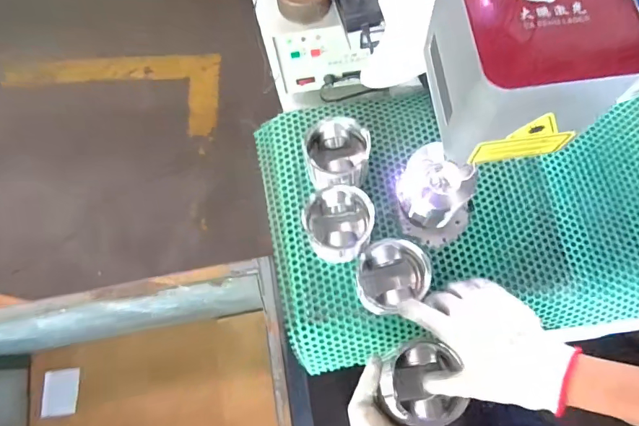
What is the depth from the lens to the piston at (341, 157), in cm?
60.6
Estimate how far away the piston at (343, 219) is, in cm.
58.0
